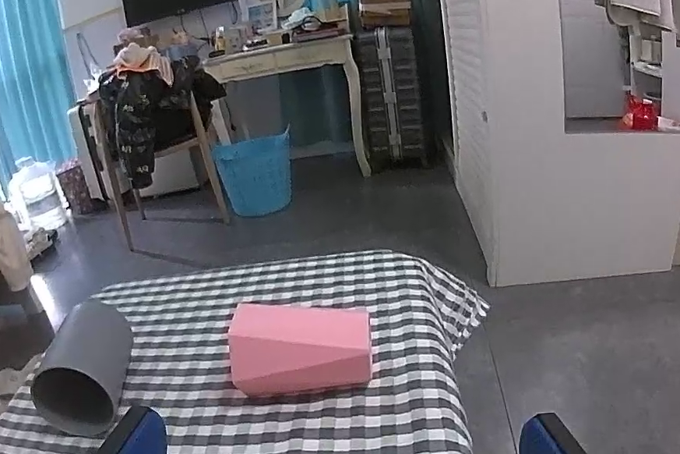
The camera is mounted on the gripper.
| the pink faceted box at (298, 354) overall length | 9.8 cm |
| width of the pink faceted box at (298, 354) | 6.4 cm |
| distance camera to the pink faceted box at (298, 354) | 32.4 cm |
